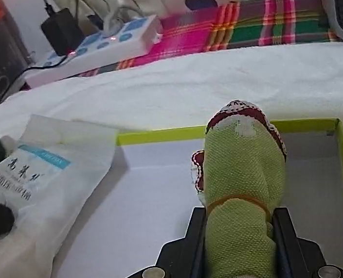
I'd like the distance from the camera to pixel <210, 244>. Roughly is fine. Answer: 9 cm or so.
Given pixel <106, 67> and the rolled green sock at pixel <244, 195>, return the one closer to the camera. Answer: The rolled green sock at pixel <244, 195> is closer to the camera.
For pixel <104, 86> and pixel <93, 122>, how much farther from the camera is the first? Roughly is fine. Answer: 5 cm, approximately.
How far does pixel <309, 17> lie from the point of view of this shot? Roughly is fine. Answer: Estimated at 31 cm.
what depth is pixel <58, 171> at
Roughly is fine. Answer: Roughly 20 cm.
